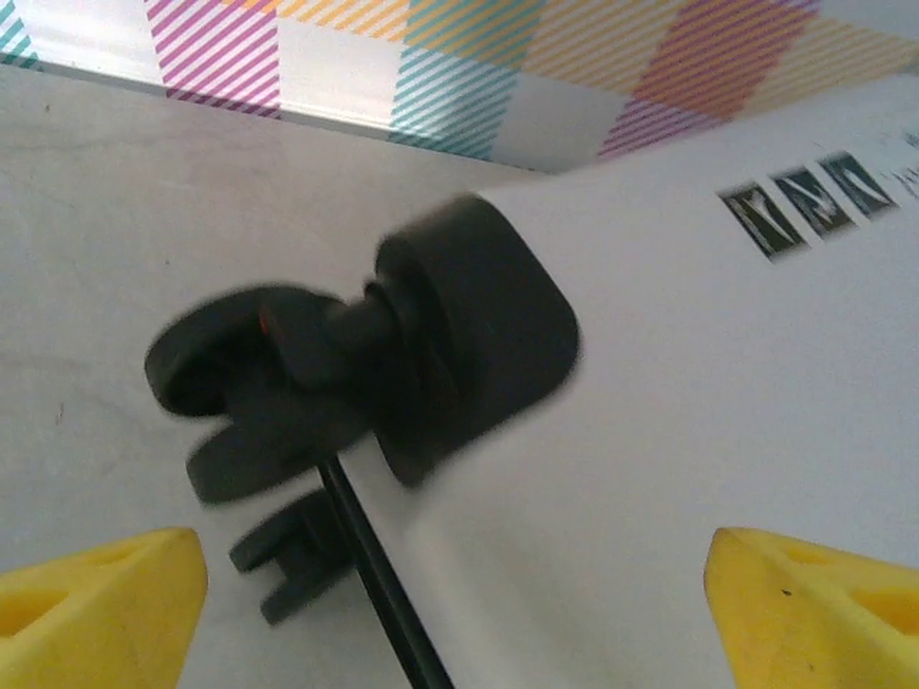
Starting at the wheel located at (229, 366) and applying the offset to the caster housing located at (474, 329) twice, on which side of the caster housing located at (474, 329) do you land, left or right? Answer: right
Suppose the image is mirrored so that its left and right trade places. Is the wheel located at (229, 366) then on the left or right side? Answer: right
